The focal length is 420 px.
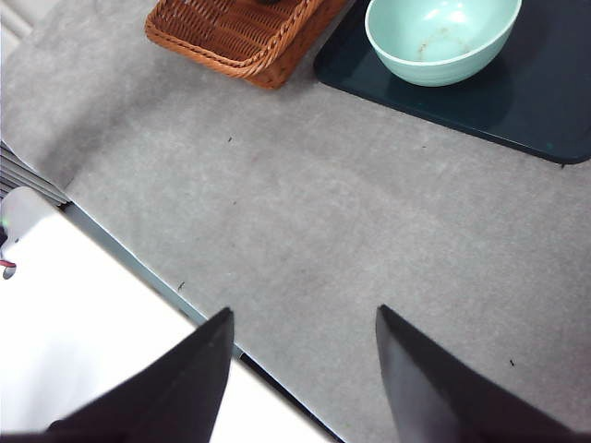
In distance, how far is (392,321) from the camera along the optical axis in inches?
4.27

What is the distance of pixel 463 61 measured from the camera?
0.314 m

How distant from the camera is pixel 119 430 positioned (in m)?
0.067

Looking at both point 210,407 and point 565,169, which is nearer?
point 210,407

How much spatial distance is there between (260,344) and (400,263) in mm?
129

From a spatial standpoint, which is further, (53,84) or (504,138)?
(53,84)

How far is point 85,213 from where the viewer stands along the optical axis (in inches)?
18.37

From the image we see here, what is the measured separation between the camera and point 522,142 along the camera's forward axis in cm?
32.2

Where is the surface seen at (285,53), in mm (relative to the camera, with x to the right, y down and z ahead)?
(-17, -163, 410)

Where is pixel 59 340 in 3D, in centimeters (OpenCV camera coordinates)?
(-23.6, 11.7, 40.6)

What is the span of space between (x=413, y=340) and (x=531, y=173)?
27.1cm

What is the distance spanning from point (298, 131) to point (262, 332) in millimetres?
194

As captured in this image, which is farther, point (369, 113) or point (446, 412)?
point (369, 113)

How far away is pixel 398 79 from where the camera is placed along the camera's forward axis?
39.0 centimetres

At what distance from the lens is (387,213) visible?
34.2cm

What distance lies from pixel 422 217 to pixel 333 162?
9.7 cm

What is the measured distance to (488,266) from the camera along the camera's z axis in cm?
30.0

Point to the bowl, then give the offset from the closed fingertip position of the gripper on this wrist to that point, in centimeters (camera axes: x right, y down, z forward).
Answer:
(441, 36), offset (12.9, -20.1, 26.7)
